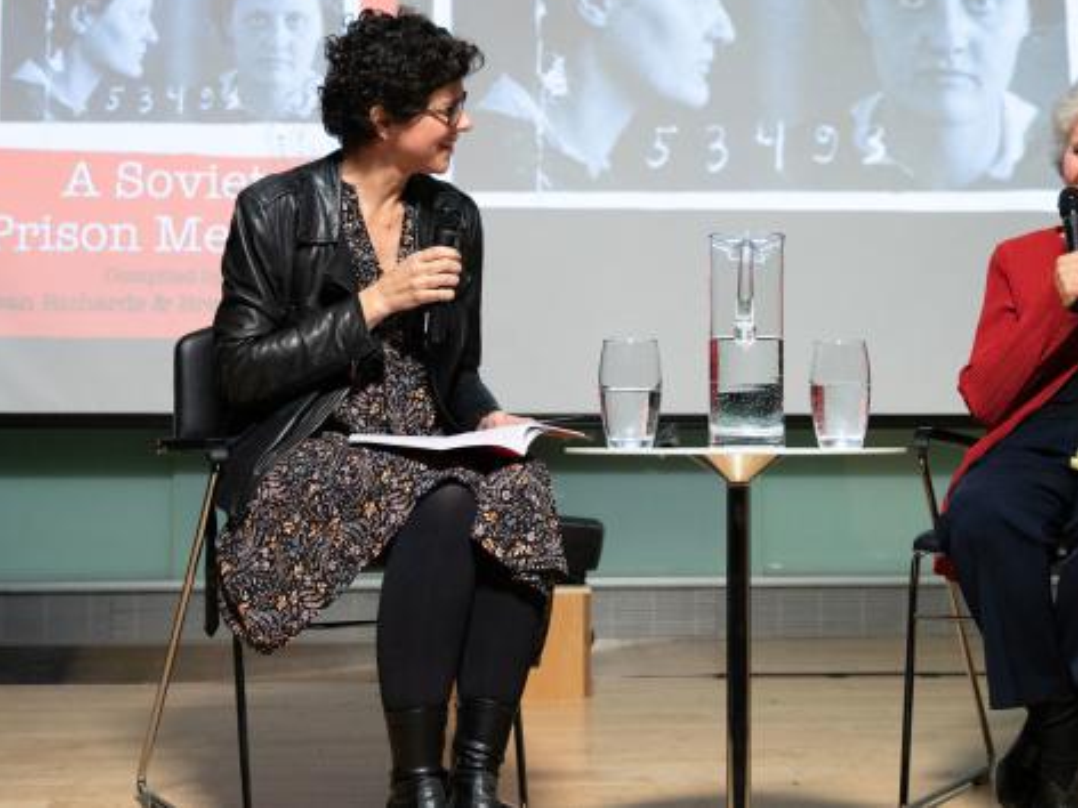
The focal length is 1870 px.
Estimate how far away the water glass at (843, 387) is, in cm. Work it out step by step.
Edge pixels: (840, 338), (840, 449)
Real size: about 12.7 cm
Size in pixels = 449 - 338 = 111 px
Depth = focal length * real size / size in pixels = 1870 * 12.7 / 111 = 214.0 cm
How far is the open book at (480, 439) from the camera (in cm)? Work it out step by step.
Edge pixels: (352, 445), (571, 430)
Real size: about 28.2 cm
Size in pixels = sqrt((571 - 352)^2 + (445 - 430)^2) = 220 px
Depth = focal length * real size / size in pixels = 1870 * 28.2 / 220 = 239.7 cm
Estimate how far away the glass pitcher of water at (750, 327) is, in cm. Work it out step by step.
Edge pixels: (746, 236), (746, 444)
Real size: about 24.1 cm
Size in pixels = 444 - 236 = 208 px
Depth = focal length * real size / size in pixels = 1870 * 24.1 / 208 = 216.7 cm
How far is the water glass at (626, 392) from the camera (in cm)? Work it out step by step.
Edge pixels: (630, 336), (630, 449)
Real size: about 13.2 cm
Size in pixels = 449 - 336 = 113 px
Depth = focal length * real size / size in pixels = 1870 * 13.2 / 113 = 218.4 cm
